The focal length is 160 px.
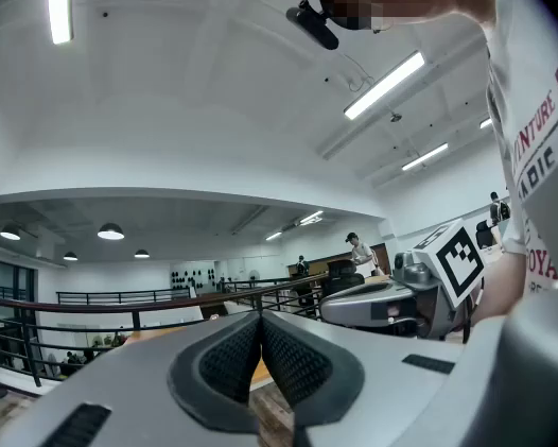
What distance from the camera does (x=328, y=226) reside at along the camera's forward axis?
5.51 metres

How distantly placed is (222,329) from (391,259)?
18.199 feet

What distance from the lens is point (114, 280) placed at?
365.6cm

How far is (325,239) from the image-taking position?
545.0 centimetres

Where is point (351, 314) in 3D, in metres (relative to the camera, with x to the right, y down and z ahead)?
(0.072, 0.087, 0.136)

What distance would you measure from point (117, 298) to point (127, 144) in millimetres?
5693

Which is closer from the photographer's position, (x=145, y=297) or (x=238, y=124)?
(x=238, y=124)

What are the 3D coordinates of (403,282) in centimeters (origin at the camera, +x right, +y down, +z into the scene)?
(14.9, 6.7, 16.0)

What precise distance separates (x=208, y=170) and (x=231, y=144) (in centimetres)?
64.6

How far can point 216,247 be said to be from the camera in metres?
5.73

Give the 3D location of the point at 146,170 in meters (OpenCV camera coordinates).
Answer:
(-1.377, -0.593, 1.334)

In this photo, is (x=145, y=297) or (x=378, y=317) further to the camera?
(x=145, y=297)

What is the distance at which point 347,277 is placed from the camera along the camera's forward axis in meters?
1.49

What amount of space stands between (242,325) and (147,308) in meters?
1.59

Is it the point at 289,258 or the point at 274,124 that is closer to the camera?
the point at 274,124

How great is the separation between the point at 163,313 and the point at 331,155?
6969mm

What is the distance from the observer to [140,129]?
4.679ft

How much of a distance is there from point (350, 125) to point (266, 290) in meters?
3.19

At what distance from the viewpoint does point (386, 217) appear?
14.678ft

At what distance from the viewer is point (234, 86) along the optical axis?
187.4 centimetres

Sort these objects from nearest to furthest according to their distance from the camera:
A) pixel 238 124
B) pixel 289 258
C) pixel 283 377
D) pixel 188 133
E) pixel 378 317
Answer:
pixel 283 377
pixel 378 317
pixel 188 133
pixel 238 124
pixel 289 258

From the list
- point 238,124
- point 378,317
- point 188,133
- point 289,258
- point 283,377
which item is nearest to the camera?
point 283,377

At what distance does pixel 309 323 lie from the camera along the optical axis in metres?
0.08
